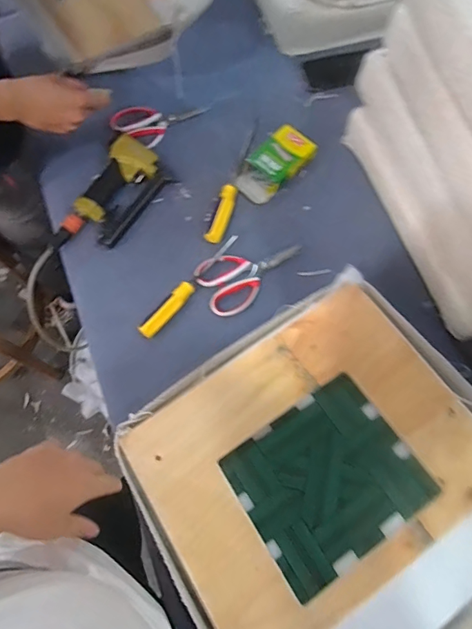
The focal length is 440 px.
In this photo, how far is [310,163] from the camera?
2.848 ft

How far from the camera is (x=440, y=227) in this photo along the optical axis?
67.9 cm

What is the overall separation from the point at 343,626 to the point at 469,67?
69.6cm

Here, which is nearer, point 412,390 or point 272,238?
point 412,390

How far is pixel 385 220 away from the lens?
2.613 ft

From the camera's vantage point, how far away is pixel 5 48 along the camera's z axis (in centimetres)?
100.2

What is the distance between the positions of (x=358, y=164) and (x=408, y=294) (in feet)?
0.961

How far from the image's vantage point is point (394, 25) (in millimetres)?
681

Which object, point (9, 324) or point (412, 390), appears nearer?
point (412, 390)

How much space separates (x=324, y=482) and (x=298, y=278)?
1.117ft

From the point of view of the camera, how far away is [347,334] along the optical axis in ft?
2.143

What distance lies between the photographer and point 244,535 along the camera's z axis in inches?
22.69

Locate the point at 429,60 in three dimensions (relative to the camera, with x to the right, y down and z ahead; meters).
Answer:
(0.268, -0.352, 0.607)

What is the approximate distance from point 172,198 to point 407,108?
0.429 m

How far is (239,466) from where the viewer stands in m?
0.610

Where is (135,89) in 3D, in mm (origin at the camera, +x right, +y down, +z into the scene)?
(-210, -472, 916)

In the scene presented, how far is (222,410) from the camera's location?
0.623 metres

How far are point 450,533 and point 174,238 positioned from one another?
619 millimetres

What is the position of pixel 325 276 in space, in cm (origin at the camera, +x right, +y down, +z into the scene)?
(15.7, -6.7, 76.5)

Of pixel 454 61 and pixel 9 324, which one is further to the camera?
pixel 9 324

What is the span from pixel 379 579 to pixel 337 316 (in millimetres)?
351

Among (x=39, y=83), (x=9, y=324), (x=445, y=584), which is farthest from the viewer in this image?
(x=9, y=324)

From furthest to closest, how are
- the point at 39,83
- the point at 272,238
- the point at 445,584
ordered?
the point at 272,238, the point at 39,83, the point at 445,584
